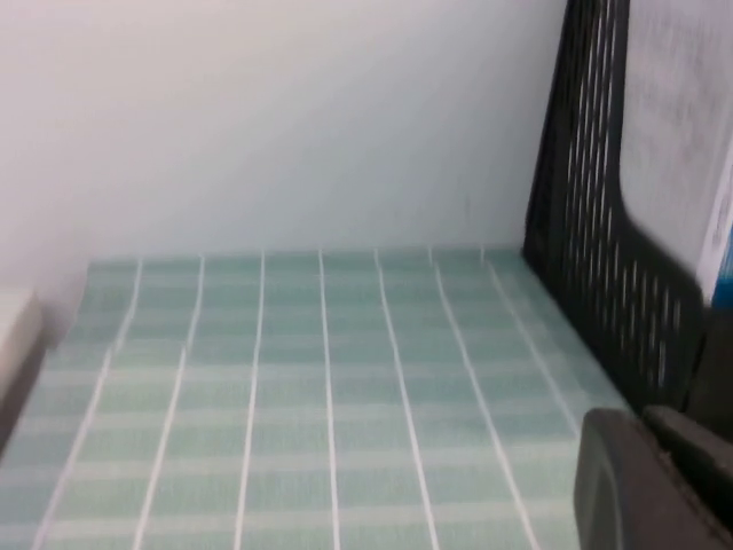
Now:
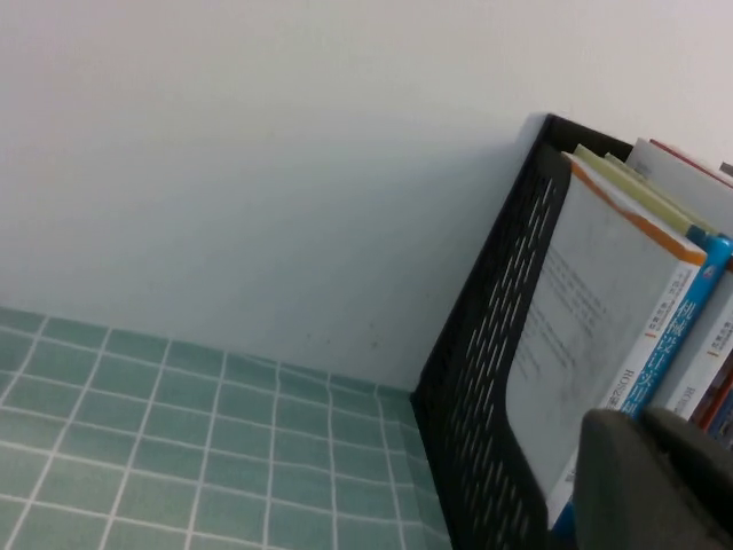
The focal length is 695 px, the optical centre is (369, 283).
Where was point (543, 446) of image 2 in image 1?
[677, 222]
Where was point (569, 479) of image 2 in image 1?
[716, 238]
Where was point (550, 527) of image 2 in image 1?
[707, 302]
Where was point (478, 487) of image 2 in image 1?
[616, 300]
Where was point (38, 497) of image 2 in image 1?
[175, 414]
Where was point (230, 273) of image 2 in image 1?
[299, 170]
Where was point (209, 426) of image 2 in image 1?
[321, 320]
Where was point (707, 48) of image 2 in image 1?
out of view
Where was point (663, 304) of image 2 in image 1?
out of view
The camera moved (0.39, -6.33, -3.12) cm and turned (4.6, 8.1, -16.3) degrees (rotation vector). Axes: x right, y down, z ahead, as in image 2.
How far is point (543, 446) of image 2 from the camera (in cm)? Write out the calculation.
Same point in image 1: (677, 222)
Lens distortion: small
Corrected for the turn = (677, 222) rotated by (-4.6, -8.1, 16.3) degrees = (564, 350)
Parallax in y = 350 − 446 = -96 px
Pixels from centre = 350 − 283 = 67 px
Depth = (focal length × move down − pixels from centre × move ahead) / parallax = (695 × (-6.33) − 67 × (-3.12)) / (-96) = (-4399.35 − (-209.04)) / (-96) = -4190.31 / (-96) = 43.6 cm
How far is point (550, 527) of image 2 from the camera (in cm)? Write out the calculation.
Same point in image 1: (707, 302)
Lens distortion: small
Corrected for the turn = (707, 302) rotated by (-4.6, -8.1, 16.3) degrees = (571, 432)
Parallax in y = 432 − 527 = -95 px
Pixels from centre = 432 − 283 = 149 px
Depth = (focal length × move down − pixels from centre × move ahead) / parallax = (695 × (-6.33) − 149 × (-3.12)) / (-95) = (-4399.35 − (-464.88)) / (-95) = -3934.47 / (-95) = 41.4 cm
